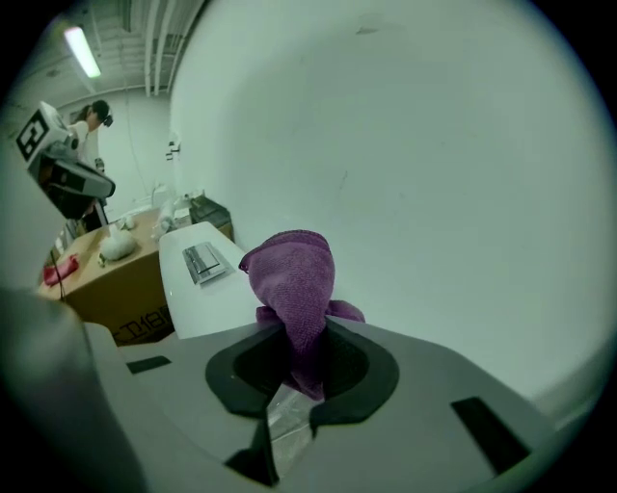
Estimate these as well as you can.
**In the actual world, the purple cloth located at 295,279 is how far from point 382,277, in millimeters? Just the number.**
148

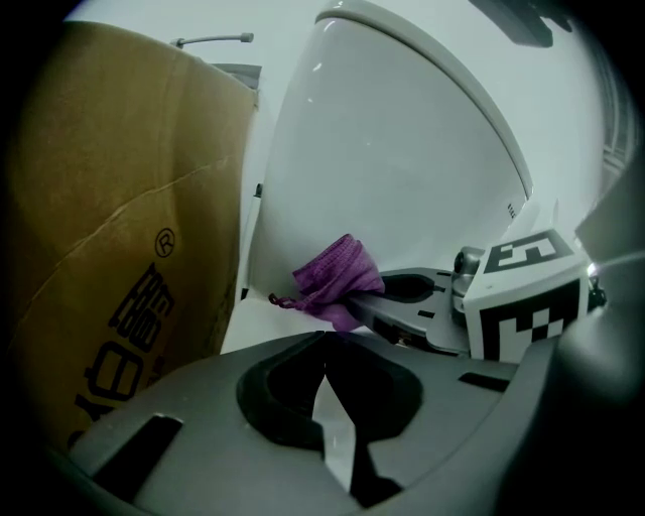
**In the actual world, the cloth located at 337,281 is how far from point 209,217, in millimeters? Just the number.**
234

